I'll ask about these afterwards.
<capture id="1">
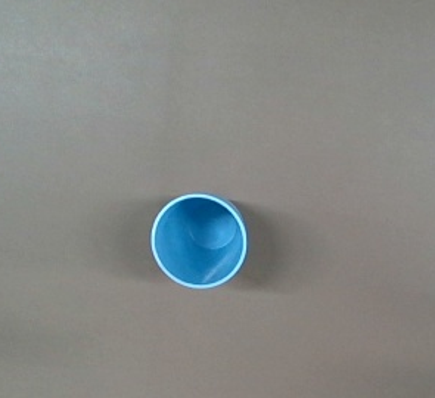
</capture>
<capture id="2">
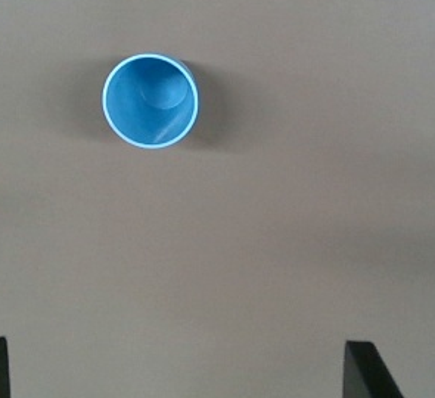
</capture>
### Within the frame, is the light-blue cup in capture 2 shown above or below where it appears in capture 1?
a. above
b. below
a

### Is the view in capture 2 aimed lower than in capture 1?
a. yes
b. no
a

